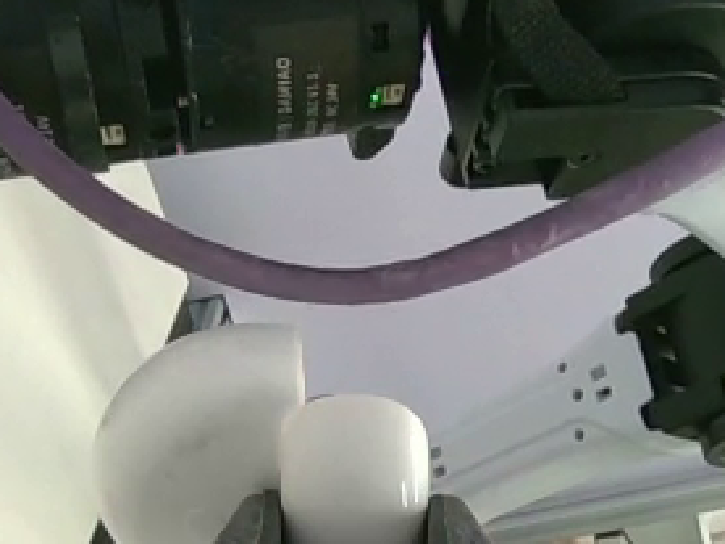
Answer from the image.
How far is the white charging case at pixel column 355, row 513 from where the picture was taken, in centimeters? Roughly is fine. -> 13 centimetres.
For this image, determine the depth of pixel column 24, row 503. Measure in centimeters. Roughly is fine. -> 46 centimetres.
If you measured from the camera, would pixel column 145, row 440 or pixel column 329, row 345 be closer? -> Pixel column 145, row 440.
